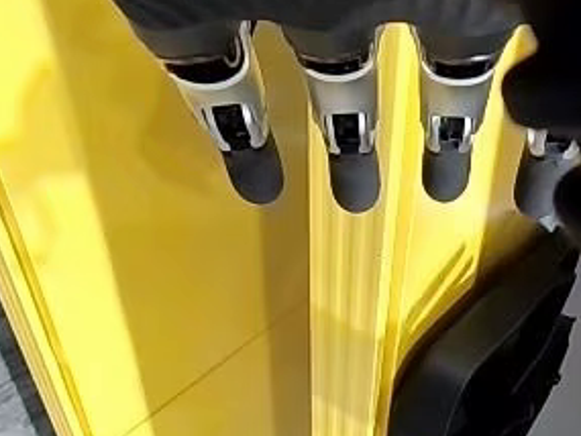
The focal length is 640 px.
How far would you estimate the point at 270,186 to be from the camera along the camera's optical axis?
17.2cm

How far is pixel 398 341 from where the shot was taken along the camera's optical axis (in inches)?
12.71

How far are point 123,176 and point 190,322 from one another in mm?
205

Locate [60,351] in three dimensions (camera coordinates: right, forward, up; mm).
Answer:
(-208, 619, -125)

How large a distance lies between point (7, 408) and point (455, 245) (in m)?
0.678

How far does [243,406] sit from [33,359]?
0.342 m

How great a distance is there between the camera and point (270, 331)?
0.880 m

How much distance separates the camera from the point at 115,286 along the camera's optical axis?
25.43 inches

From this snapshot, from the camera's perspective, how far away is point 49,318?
23.61 inches

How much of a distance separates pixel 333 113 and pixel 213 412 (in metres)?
0.743

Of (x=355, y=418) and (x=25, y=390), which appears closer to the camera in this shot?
(x=355, y=418)

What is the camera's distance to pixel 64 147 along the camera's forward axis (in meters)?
0.563

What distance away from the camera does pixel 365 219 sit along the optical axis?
0.914 feet

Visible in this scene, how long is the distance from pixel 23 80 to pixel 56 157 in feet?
0.204

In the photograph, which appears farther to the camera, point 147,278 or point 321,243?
point 147,278

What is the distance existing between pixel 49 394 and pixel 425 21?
62.9 centimetres

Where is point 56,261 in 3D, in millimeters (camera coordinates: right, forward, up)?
(-195, 588, -41)

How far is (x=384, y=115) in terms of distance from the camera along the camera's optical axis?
0.835 ft

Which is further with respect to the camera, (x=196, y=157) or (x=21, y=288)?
(x=196, y=157)

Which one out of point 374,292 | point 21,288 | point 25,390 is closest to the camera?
point 374,292

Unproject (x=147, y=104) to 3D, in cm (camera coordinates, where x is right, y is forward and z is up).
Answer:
(-11.9, 61.3, 9.3)

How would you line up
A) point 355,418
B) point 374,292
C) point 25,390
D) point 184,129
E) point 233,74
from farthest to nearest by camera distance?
point 25,390 > point 184,129 > point 355,418 > point 374,292 > point 233,74

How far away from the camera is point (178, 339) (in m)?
0.739
